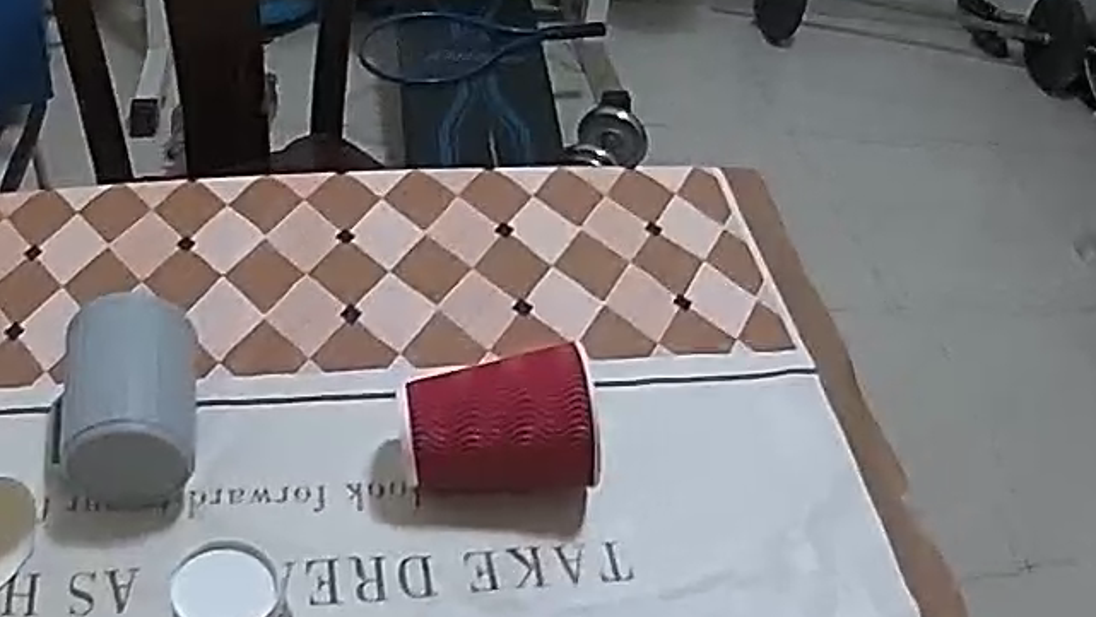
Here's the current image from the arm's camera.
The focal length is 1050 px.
Suppose a coordinate system puts the grey mug at a lower x than the red ribbed cup. Toward which image side, left or right, does x increase?
A. right
B. left
A
In a mirrored copy of this image, which would be further left, the grey mug or the red ribbed cup?
A. the red ribbed cup
B. the grey mug
A
